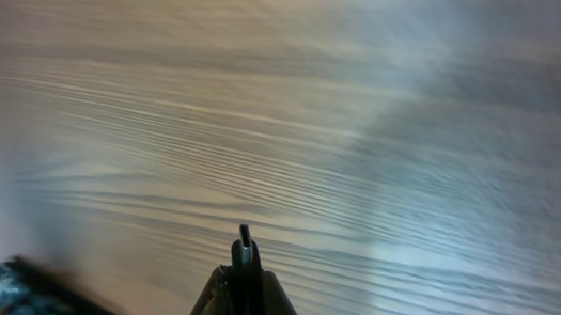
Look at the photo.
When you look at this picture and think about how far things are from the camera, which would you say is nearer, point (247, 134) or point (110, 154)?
point (247, 134)
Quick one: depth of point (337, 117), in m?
0.169
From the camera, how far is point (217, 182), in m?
0.223
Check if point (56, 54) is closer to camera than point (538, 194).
no
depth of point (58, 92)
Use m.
0.267
